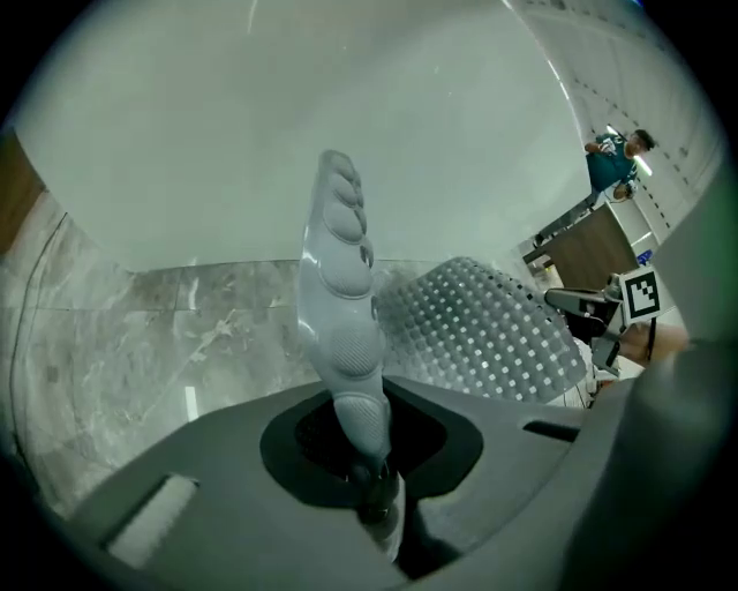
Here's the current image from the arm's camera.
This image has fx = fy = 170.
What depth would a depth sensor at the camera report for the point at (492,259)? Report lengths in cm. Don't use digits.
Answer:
eighty-one centimetres
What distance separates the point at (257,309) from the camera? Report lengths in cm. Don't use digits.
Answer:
thirty-six centimetres
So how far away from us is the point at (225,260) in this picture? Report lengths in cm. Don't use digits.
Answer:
thirty-five centimetres
